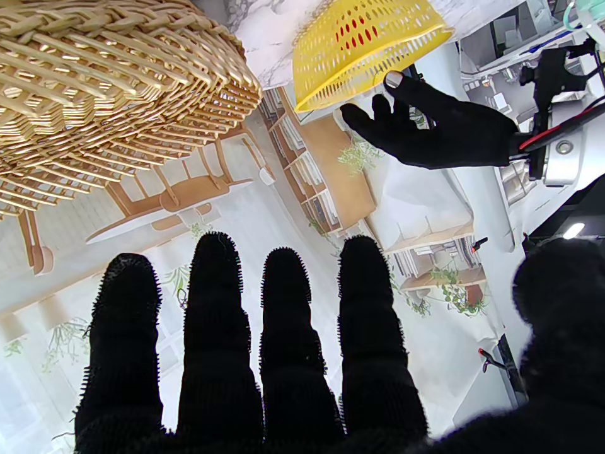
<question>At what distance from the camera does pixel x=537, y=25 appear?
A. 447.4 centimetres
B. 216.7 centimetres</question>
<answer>B.</answer>
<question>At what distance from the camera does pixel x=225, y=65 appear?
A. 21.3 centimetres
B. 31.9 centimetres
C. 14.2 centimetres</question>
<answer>A.</answer>
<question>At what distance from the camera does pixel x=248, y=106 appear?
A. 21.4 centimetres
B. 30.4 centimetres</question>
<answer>B.</answer>
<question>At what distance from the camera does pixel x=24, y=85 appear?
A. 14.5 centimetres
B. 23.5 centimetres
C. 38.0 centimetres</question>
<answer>A.</answer>
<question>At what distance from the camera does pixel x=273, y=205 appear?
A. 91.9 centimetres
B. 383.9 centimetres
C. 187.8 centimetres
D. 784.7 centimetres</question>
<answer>A.</answer>
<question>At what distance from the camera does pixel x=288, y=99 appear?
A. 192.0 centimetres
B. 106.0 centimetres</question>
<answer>B.</answer>
